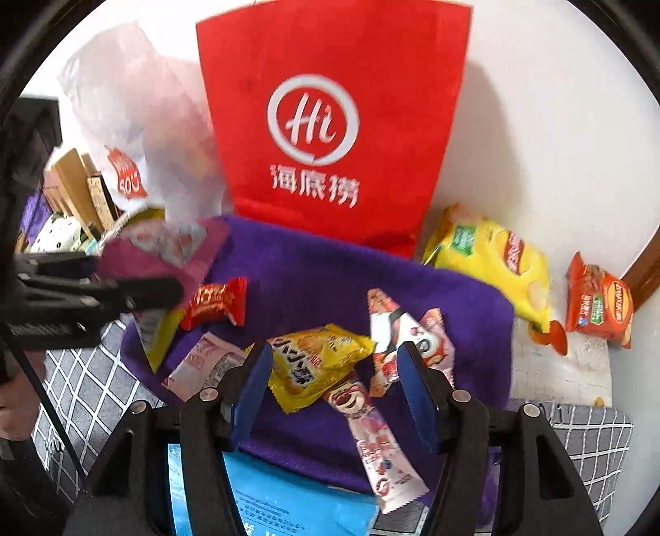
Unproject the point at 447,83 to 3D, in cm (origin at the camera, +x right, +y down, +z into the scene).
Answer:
(7.4, -13.1, 11.8)

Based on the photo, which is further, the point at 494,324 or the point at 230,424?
the point at 494,324

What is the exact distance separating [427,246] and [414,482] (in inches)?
9.14

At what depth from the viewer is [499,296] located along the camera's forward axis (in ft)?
0.718

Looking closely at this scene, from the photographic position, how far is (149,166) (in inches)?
8.51

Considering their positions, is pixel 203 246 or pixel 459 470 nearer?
pixel 459 470

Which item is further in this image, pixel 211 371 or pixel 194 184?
pixel 194 184

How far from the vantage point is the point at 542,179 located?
226 mm

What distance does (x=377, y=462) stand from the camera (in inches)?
5.23

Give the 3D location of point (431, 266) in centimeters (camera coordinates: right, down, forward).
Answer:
(9.9, -1.4, 24.7)

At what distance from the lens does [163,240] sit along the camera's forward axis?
0.119 metres

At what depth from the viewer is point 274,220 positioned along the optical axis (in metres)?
0.287

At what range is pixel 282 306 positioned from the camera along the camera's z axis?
24.7 centimetres

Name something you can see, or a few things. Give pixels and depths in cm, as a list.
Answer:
- yellow chips bag (495,256): 24.9 cm
- panda wrapper (396,326): 17.3 cm
- tall red paper bag (330,124): 17.9 cm
- towel (330,280): 26.4 cm
- yellow snack packet (318,363): 17.2 cm
- long stick packet (375,445): 14.2 cm

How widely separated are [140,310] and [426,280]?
0.241m

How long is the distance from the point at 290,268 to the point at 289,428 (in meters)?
0.162

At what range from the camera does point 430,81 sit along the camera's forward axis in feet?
0.399

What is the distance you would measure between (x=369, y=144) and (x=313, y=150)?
0.052 m
